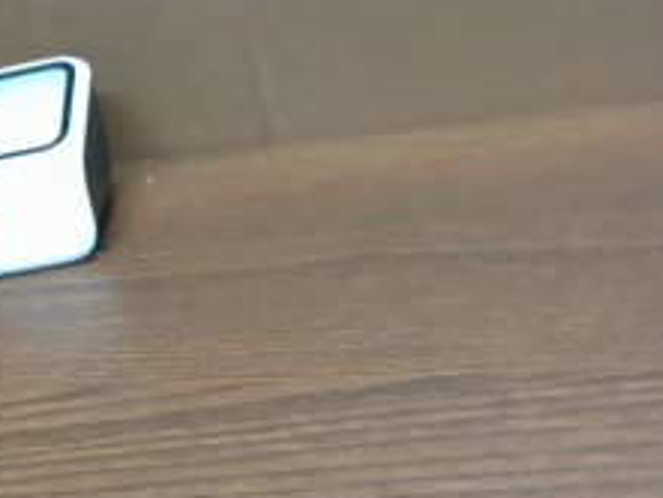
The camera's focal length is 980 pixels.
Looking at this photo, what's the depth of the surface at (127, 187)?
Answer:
around 63.3 cm
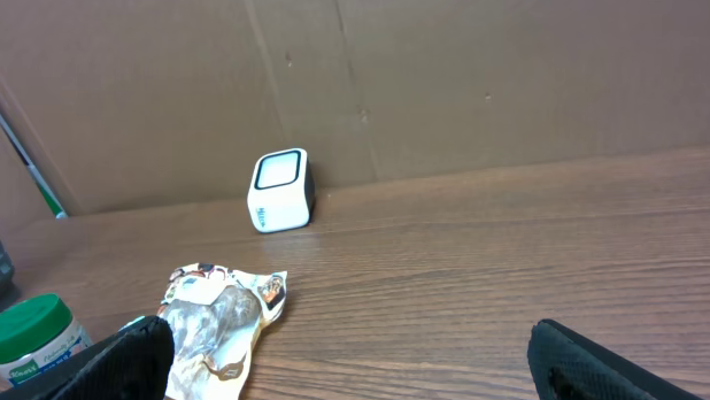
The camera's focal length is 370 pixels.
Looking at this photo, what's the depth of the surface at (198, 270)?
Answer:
around 41.3 cm
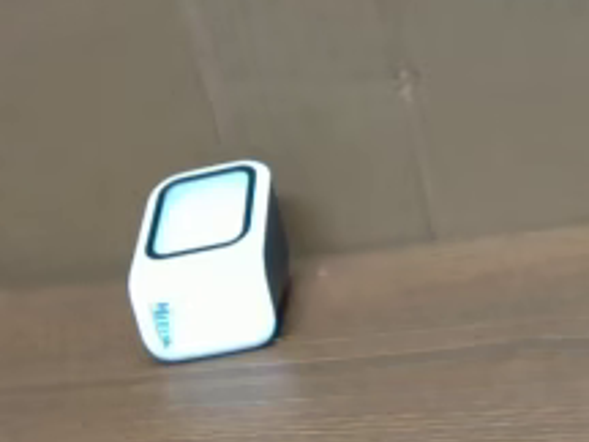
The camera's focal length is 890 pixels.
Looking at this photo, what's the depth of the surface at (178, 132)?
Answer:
around 69.3 cm
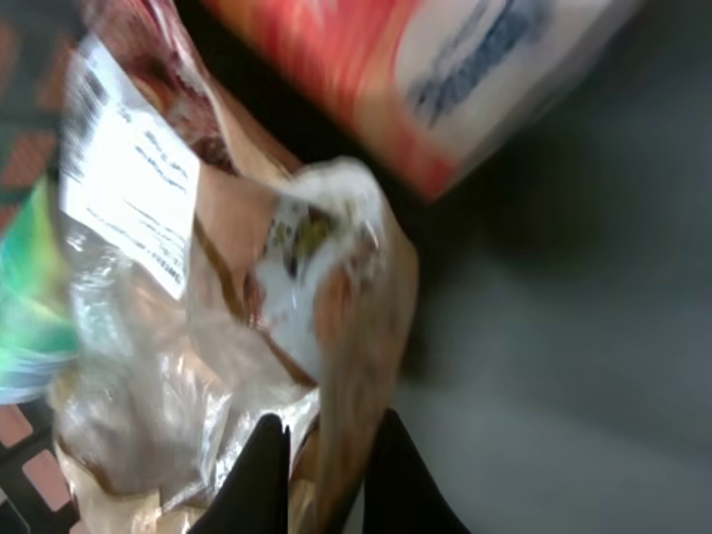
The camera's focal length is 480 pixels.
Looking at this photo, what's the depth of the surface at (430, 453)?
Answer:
around 14.4 cm
